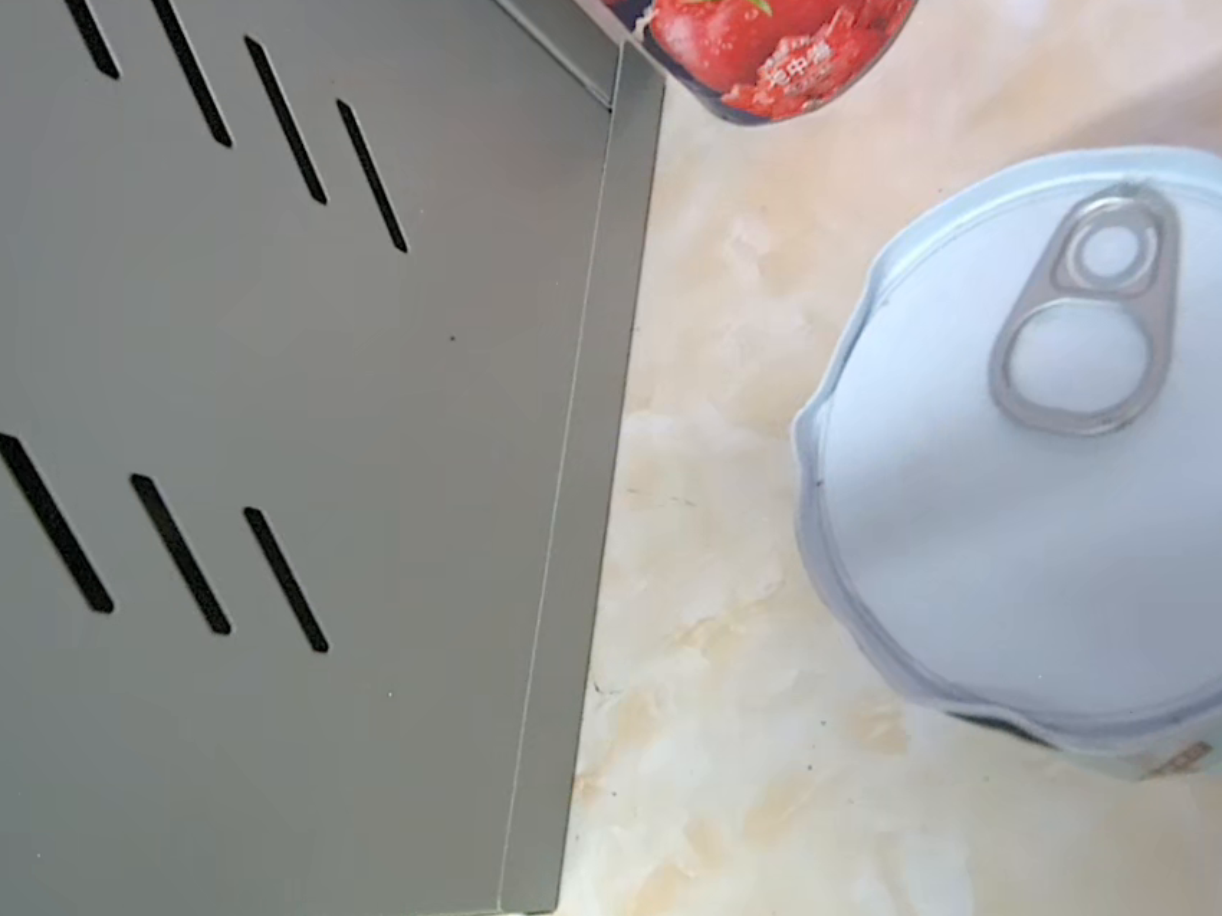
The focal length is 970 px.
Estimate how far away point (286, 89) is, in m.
0.180
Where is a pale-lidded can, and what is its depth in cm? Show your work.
Position in the image: (1112, 423)
Opposite edges: (1106, 151), (1106, 770)
Apparent size = 770 - 151 = 619 px
Physical size ~ 7.6 cm
Distance from the camera = focal length * physical size / apparent size = 970 * 7.6 / 619 = 11.9 cm
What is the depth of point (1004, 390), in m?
0.130
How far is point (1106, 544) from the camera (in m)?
0.118
